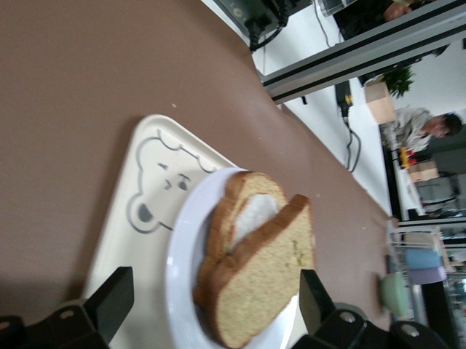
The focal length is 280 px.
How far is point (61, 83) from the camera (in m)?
0.21
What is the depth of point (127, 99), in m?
0.26
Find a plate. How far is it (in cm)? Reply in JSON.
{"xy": [185, 256], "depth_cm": 23.6}
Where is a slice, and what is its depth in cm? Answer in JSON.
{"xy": [253, 283], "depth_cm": 26.1}
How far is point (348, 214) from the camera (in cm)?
75.6
